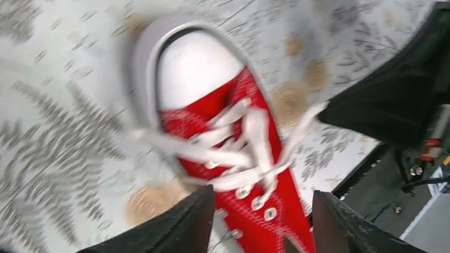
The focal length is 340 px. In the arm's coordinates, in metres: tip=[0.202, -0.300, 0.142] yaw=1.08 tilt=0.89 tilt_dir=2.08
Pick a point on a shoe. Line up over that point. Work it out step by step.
Shoe: at (202, 102)
Where the gripper would land: (184, 165)
Offset right in the image ≈ 0.010 m
Offset up in the image ≈ 0.042 m
Image right, in the arm's axes = (cos(yaw), sin(yaw)) = (cos(1.08), sin(1.08)) = (0.471, 0.882)
Image up, in the arm's axes = (-sin(yaw), cos(yaw)) = (-0.882, 0.471)
Move = offset right × image right + offset up × image up = 0.010 × (0.471, 0.882) + 0.042 × (-0.882, 0.471) = (-0.032, 0.029) m
Goal = tip + move = (0.202, -0.300) + (-0.032, 0.029) = (0.170, -0.271) m
Distance to move = √((-0.032)² + 0.029²) = 0.043 m
Lined up before the move (within 0.02 m)? 0.043 ≥ 0.02, so no
